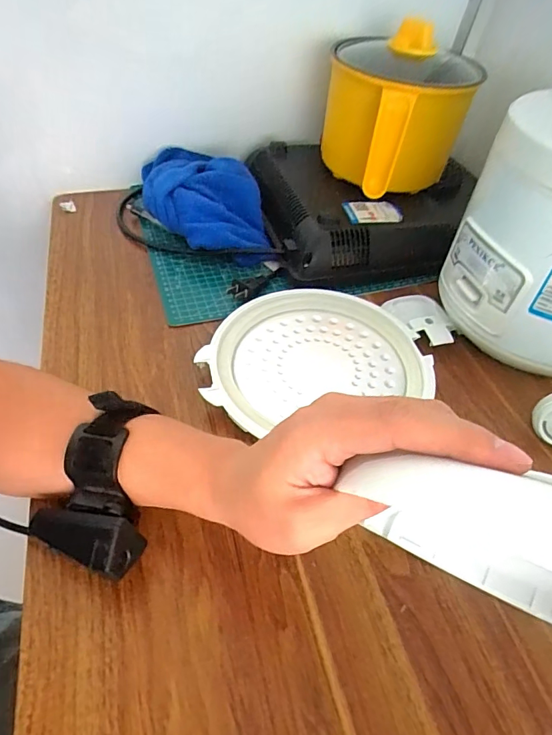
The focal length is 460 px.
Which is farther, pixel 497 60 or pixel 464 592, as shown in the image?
pixel 497 60

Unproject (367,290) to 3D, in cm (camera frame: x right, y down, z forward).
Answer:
(10.5, -8.9, 53.0)

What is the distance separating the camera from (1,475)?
29.9 centimetres

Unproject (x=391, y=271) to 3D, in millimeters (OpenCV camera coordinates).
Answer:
(135, -112, 535)

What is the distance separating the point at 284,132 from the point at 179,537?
0.57m

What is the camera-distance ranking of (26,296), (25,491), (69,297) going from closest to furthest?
(25,491)
(69,297)
(26,296)

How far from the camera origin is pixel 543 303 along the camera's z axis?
1.251ft

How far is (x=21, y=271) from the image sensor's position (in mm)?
908

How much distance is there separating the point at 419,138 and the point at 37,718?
58.1 centimetres

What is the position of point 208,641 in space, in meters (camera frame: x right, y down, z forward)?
(-0.041, 0.168, 0.281)

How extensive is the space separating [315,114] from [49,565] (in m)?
0.62

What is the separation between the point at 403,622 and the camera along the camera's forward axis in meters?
0.30

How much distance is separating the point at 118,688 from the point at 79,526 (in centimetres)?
9.3

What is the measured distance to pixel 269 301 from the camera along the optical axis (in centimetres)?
47.4

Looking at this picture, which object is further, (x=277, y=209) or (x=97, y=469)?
(x=277, y=209)

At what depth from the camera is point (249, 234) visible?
537mm

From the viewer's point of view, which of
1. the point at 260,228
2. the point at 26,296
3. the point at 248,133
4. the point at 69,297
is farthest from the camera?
the point at 26,296

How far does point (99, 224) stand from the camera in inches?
22.95

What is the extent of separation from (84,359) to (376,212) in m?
0.36

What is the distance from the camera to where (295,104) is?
59.7 cm

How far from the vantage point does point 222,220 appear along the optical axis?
53.0cm

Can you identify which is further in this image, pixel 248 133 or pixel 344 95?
pixel 248 133

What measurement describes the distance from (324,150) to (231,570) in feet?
1.66
